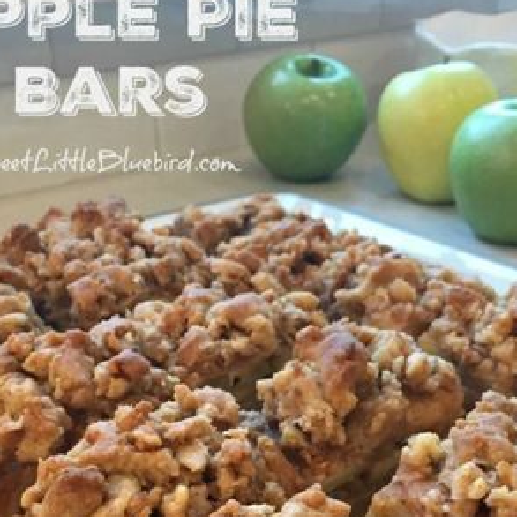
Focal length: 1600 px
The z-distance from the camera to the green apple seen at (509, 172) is 81.9 centimeters.
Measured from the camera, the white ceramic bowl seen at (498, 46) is 97.5 centimeters away.
